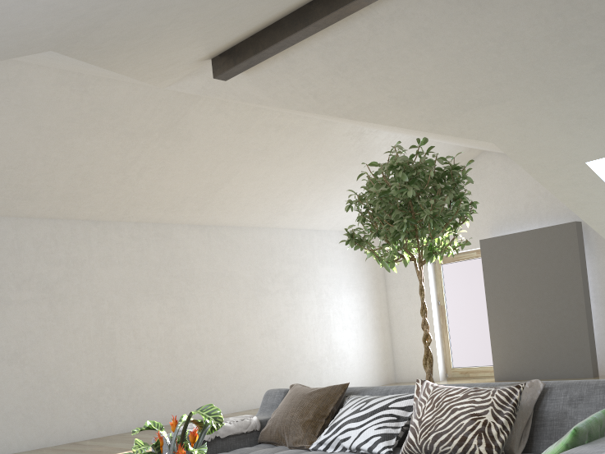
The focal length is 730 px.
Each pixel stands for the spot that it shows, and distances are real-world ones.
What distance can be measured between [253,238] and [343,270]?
2.03 m

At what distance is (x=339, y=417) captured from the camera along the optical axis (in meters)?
3.54

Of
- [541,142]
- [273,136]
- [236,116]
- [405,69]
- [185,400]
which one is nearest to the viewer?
[405,69]

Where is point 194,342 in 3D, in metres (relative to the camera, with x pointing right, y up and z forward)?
(-1.53, -1.63, 10.22)

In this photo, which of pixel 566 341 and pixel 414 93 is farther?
pixel 566 341

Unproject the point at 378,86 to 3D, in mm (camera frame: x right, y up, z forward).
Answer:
(714, 1309, 7072)

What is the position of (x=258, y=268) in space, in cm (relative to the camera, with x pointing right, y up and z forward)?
(-67, -64, 1130)

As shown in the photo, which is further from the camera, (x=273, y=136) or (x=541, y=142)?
(x=273, y=136)

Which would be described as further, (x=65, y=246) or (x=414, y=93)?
(x=65, y=246)

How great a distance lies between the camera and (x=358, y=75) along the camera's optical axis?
274 inches

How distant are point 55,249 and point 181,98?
2645 mm

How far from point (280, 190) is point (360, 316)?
3207 mm

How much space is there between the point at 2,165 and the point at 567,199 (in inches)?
245

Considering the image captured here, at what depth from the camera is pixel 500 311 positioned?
11200 millimetres

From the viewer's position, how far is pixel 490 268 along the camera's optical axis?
11.4 m

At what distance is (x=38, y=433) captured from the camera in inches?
334

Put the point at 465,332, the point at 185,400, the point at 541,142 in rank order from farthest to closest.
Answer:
1. the point at 465,332
2. the point at 185,400
3. the point at 541,142

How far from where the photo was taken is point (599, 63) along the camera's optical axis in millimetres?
6222

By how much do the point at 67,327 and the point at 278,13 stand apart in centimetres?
495

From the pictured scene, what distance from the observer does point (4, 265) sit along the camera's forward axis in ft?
28.3

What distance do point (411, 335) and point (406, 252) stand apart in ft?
29.2

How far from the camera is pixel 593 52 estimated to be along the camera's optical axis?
6.11 m

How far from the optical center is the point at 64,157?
818 cm
